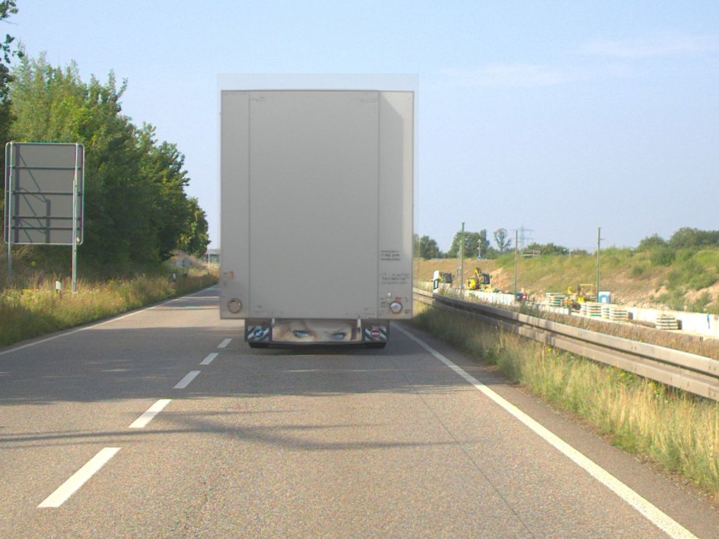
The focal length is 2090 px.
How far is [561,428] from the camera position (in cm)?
1888

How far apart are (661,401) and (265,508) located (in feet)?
17.9

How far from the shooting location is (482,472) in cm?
1518

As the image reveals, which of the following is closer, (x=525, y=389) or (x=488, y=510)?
(x=488, y=510)

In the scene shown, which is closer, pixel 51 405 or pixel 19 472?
pixel 19 472

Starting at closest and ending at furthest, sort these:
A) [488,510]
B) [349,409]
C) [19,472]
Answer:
[488,510], [19,472], [349,409]

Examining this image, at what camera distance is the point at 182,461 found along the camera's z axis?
1587 centimetres

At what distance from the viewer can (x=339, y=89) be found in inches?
1291

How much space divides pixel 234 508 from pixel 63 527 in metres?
1.22

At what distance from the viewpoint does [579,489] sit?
1401cm

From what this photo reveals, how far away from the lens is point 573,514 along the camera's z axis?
41.7 feet

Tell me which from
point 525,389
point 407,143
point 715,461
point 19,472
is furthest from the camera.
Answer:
point 407,143

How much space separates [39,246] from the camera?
254ft

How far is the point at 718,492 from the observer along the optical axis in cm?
1372

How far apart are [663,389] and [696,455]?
4734 millimetres

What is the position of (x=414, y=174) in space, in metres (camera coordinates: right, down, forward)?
(0.86, -1.46, 32.62)

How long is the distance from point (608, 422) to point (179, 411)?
4.49 metres

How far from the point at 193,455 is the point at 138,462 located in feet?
2.15

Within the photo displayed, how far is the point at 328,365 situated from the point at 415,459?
14.2 m

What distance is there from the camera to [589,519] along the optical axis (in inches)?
489

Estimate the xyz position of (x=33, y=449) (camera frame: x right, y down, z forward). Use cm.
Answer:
(-266, 147, 1708)

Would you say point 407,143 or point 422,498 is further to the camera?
point 407,143

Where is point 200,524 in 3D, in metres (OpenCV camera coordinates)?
(-0.93, 1.48, 12.20)
